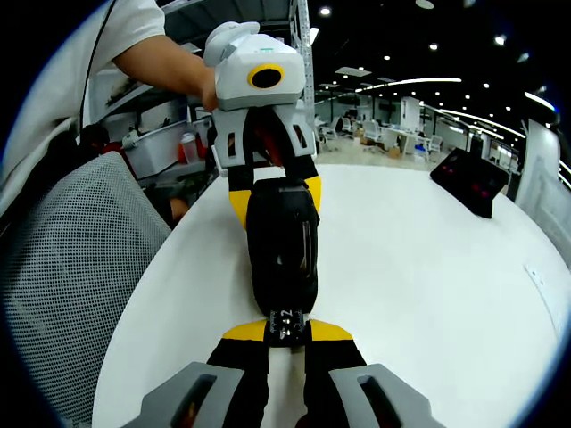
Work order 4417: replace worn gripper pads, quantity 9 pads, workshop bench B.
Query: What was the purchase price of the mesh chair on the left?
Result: The photo cannot show that.
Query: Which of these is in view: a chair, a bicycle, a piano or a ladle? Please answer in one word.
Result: Chair
Query: More than 39 cm between the camera and the spot at pixel <186, 258>?
Result: No
Query: Where along the depth axis is the spot at pixel <181, 297>, counting from the camera?
Result: ~15.5 cm
Query: Which sits further from the lens, the spot at pixel <413, 243> or the spot at pixel <225, 307>?
Result: The spot at pixel <413, 243>
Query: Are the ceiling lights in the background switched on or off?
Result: The ceiling lights in the background are switched on.
Query: Let me know the depth of the point located at <285, 322>.
Result: ~11.8 cm
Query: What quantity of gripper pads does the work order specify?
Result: 9 pads
